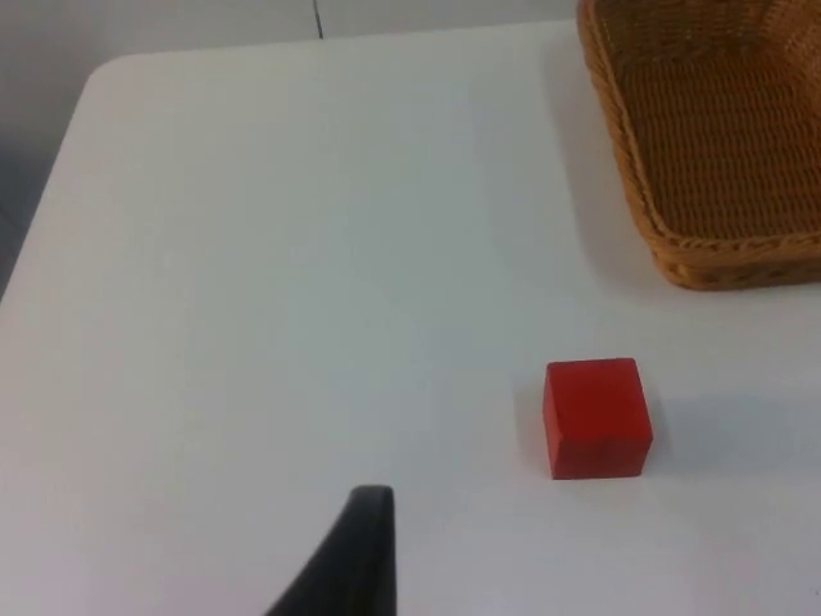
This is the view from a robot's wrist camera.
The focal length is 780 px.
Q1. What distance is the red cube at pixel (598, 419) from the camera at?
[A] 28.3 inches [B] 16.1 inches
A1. [B] 16.1 inches

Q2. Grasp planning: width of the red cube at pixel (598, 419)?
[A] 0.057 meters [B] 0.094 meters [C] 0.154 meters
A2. [A] 0.057 meters

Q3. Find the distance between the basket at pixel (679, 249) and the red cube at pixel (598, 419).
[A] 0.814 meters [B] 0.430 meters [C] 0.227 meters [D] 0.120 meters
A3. [D] 0.120 meters

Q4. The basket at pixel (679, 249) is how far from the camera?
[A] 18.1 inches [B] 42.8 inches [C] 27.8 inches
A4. [A] 18.1 inches

